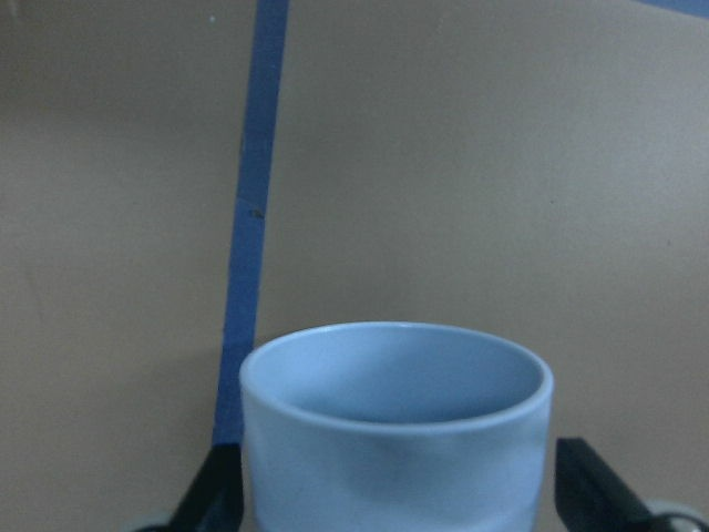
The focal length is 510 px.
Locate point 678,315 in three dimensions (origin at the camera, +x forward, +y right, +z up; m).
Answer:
(0.204, 0.128, -0.019)

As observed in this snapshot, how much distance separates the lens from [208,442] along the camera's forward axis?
0.560 feet

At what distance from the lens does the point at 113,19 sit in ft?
0.523

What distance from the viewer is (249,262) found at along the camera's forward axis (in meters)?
0.171

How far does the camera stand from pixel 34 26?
15.5 cm

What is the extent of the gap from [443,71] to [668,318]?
0.130m

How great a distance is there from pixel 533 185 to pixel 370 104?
67 millimetres

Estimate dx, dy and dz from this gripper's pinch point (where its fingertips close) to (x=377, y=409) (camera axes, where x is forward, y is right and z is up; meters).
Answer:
(0.017, -0.005, 0.009)

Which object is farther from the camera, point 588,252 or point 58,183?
point 588,252

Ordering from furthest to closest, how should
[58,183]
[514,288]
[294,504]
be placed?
1. [514,288]
2. [58,183]
3. [294,504]

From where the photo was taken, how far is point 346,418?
0.175 m

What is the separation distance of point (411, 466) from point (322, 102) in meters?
0.117

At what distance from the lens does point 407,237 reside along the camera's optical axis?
0.181 meters

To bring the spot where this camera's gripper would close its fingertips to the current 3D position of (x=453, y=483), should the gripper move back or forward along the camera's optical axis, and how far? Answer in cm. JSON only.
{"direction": "back", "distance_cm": 2.2}

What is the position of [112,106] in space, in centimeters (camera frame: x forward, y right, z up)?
(16.0, -7.6, 5.0)

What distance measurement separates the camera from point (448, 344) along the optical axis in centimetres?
18.1

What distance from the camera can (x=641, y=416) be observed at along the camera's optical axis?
0.665 feet

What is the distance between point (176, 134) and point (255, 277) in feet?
0.171

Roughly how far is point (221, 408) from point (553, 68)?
168 mm

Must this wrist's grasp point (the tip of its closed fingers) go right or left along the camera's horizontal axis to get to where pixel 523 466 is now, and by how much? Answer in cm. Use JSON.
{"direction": "right", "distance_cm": 4.1}

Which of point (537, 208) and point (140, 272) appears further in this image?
point (537, 208)

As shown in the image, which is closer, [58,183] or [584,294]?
[58,183]

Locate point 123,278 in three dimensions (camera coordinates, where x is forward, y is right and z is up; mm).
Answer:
(163, -74, -3)

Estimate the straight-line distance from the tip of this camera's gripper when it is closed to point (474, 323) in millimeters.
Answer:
55

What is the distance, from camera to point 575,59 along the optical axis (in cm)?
19.0

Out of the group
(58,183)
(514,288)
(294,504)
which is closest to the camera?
(294,504)
